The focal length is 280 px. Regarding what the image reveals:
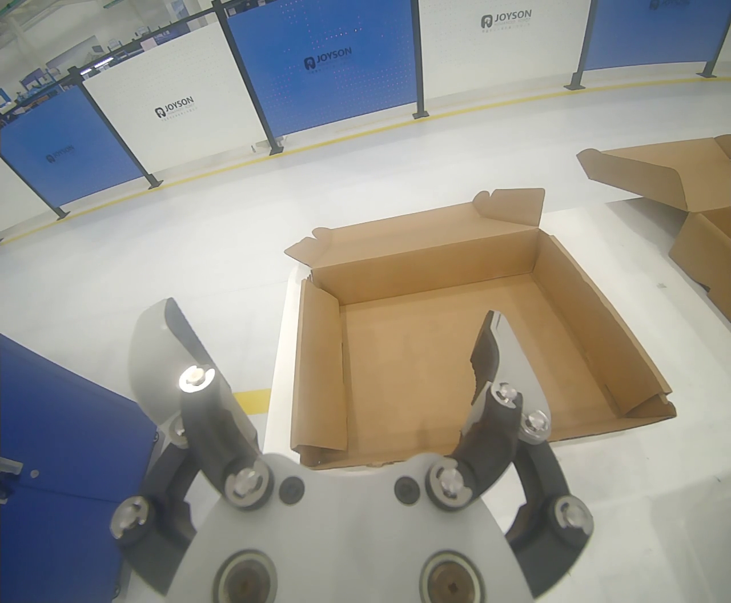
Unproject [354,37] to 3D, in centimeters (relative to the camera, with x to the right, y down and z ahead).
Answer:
(1.0, -204.2, 200.7)

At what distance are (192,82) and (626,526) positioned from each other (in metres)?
3.23

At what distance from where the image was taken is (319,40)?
2011 mm

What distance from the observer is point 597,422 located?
252mm

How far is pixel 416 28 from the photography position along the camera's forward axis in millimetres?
1977

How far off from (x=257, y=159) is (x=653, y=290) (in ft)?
10.13

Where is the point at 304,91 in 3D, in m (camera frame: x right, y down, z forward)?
(-0.424, -1.827, 2.301)

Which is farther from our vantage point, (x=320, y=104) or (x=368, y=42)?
(x=320, y=104)

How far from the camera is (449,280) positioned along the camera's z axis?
389mm

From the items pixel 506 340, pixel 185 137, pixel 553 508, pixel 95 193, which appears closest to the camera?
pixel 553 508

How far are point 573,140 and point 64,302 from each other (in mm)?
3867

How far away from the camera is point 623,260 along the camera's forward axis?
0.36 meters

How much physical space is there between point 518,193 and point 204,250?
2002 millimetres

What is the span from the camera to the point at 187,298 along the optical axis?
163.5 cm

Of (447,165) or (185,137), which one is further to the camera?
(185,137)

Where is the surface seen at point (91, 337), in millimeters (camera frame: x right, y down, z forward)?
(-1630, 219, 1611)

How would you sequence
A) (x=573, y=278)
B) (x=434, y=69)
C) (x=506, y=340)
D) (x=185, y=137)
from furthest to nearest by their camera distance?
1. (x=185, y=137)
2. (x=434, y=69)
3. (x=573, y=278)
4. (x=506, y=340)

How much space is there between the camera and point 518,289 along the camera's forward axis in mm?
367

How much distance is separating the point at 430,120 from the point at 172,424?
299.1 centimetres

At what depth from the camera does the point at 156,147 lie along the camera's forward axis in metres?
2.55

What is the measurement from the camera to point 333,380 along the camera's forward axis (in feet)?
1.02

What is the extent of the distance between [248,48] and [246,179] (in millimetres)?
987

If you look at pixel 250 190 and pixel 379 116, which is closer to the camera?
pixel 250 190
